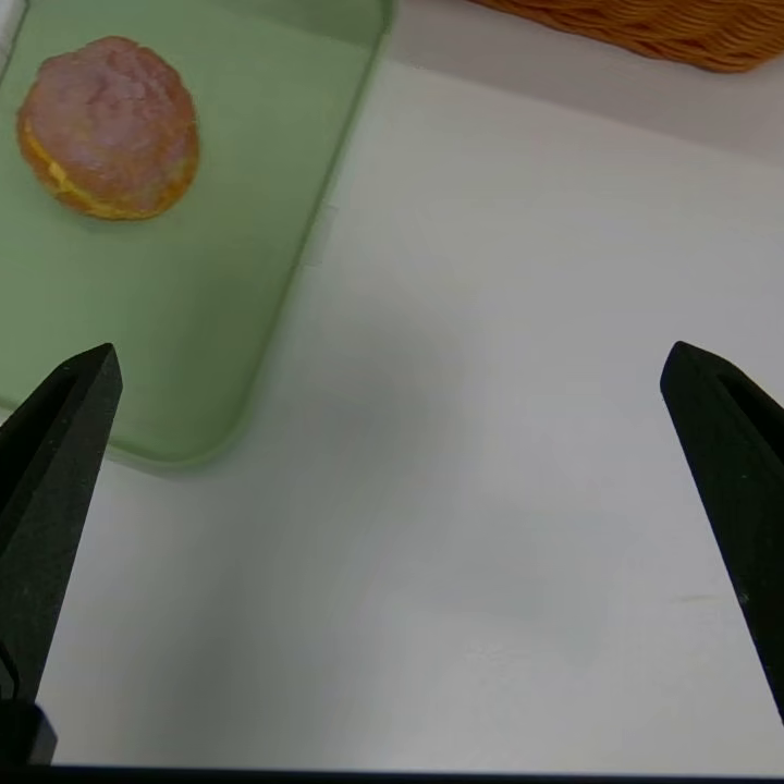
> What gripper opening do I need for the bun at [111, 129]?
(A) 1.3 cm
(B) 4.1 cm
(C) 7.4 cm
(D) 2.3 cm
(C) 7.4 cm
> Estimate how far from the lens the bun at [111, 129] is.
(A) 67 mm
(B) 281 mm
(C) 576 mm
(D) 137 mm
(B) 281 mm
